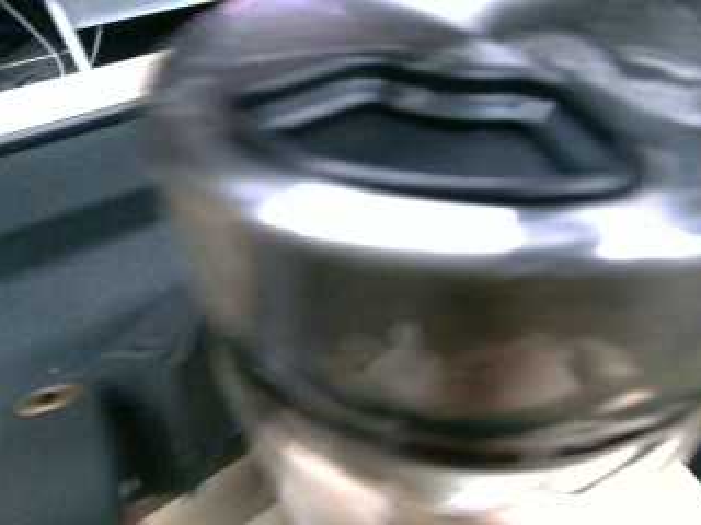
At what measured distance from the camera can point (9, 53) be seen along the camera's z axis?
1668 mm

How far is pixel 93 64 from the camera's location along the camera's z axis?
5.414 feet

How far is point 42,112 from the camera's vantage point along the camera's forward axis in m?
0.267

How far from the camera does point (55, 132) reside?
0.231m

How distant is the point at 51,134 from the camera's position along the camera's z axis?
0.230 m

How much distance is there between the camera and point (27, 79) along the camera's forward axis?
5.680ft

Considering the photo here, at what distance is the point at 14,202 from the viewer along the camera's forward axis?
21.0 centimetres

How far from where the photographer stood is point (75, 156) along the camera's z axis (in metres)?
0.230

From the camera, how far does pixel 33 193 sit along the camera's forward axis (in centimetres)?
21.5
